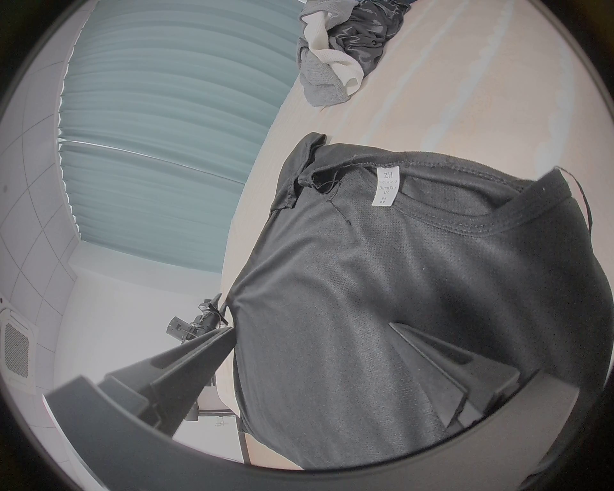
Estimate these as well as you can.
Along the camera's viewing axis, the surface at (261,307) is 0.286 m out.
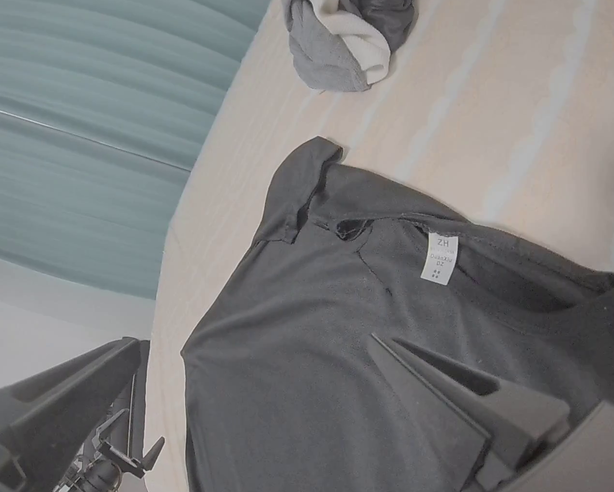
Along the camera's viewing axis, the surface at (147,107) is 1.146 m out.
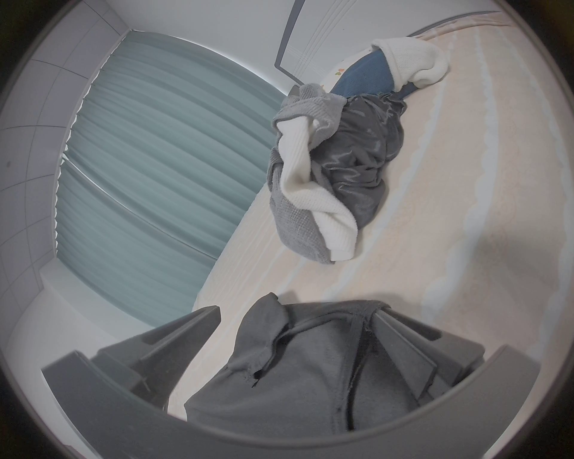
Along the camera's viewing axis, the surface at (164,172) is 1.126 m out.
